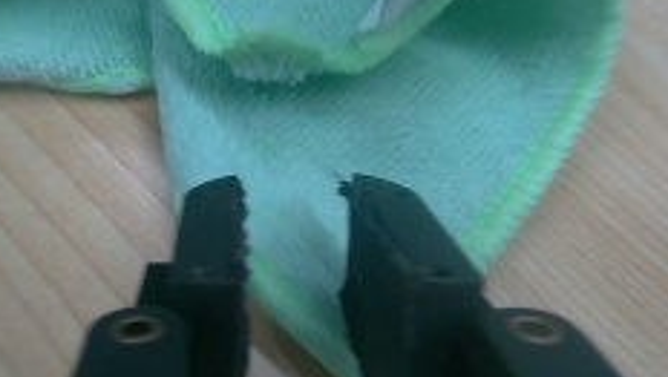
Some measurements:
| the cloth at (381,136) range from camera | 11.9 cm |
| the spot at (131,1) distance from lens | 13.8 cm |
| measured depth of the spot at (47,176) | 13.1 cm |
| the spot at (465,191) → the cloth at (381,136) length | 1.8 cm |
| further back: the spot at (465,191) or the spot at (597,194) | The spot at (597,194) |
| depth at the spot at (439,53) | 12.5 cm |
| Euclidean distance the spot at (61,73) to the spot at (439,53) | 8.4 cm |
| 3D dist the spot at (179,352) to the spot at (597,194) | 10.9 cm |
